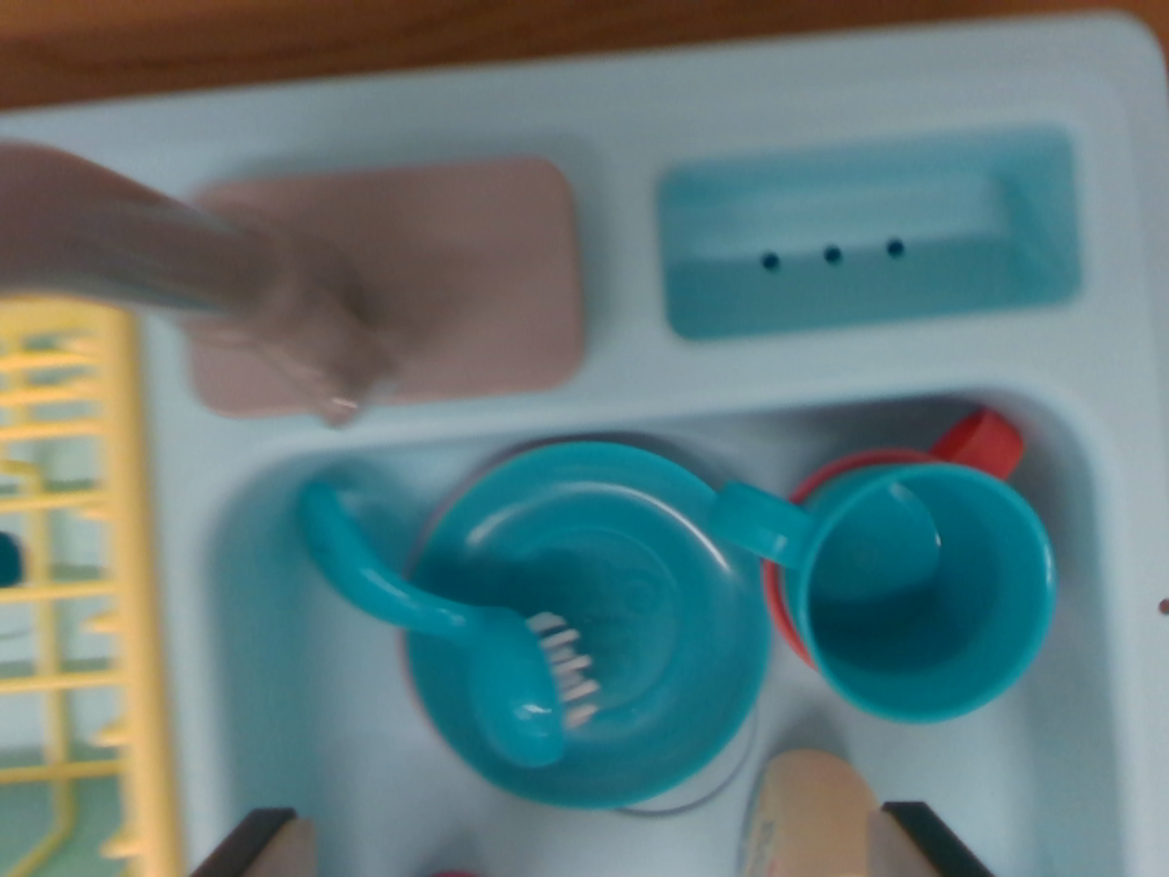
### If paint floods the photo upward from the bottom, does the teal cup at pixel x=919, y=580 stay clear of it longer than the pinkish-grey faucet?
no

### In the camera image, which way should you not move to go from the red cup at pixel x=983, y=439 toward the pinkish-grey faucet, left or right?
right

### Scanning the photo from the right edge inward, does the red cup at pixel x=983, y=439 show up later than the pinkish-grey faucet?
no

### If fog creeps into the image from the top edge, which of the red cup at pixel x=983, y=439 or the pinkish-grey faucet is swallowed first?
the pinkish-grey faucet

